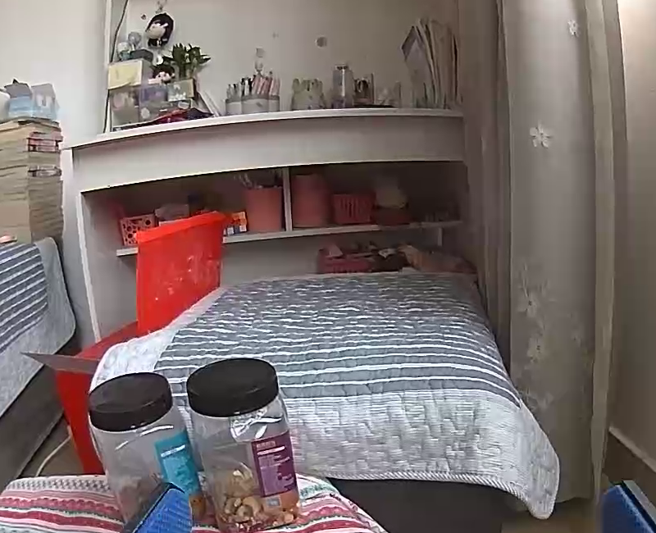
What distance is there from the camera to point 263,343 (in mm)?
681

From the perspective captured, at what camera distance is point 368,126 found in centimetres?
107.5

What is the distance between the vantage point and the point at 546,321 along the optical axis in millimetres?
703

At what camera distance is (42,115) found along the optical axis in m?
1.24

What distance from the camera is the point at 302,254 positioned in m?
1.51

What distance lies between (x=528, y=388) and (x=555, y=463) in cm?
15.4

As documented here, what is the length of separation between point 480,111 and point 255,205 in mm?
720

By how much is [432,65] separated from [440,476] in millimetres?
1106

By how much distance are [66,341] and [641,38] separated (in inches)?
61.55

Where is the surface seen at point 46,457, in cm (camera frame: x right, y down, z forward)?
(-73.6, 44.2, 107.7)

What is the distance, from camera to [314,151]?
1086 millimetres

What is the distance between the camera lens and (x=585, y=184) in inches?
26.43

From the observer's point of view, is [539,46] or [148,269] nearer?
[539,46]

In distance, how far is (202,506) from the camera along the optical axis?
498 mm

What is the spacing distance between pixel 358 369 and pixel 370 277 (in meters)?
0.44

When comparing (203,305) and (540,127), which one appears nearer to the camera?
(540,127)

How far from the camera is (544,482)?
1.807 feet

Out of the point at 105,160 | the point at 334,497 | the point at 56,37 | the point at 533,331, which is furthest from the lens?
the point at 56,37

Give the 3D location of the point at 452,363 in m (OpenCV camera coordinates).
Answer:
(0.152, 0.118, 0.598)

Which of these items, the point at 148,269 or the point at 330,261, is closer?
the point at 148,269

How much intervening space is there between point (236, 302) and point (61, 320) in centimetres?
71.8

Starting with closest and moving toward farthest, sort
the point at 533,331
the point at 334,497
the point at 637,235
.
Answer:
the point at 334,497, the point at 533,331, the point at 637,235

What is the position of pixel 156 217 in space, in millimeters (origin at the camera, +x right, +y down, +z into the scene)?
(-476, -145, 1345)
